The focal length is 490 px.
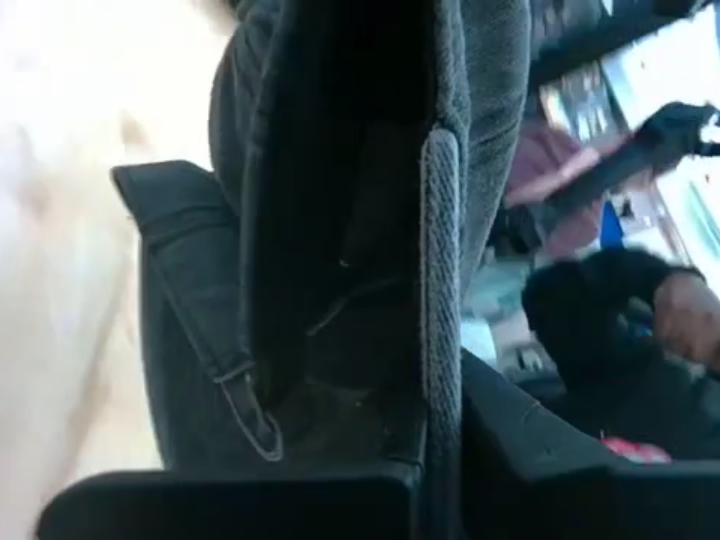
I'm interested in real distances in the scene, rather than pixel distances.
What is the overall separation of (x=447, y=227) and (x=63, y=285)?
23.3 cm

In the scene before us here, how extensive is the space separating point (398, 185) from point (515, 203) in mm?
675

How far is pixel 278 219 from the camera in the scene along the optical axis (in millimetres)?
117

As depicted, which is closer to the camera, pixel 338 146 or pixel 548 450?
pixel 548 450

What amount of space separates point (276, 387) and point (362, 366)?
0.022 metres

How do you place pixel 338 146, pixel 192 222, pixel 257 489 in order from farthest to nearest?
pixel 192 222 → pixel 338 146 → pixel 257 489

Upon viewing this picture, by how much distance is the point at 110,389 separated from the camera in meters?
0.250

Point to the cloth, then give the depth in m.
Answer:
(332,257), 0.126 m

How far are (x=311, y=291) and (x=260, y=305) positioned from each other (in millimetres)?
13

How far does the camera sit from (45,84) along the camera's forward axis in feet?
0.900

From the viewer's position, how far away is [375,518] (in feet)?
0.117

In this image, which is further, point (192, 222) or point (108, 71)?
point (108, 71)

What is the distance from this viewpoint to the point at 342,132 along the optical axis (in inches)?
4.67

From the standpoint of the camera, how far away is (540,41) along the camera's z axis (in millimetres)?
517

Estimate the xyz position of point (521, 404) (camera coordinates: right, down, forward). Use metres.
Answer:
(0.025, 0.021, 0.074)

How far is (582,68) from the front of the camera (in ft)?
1.753

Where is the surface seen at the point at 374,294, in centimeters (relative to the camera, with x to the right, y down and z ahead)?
(0.4, 0.6, 12.6)

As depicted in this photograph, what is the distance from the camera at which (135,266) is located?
286mm
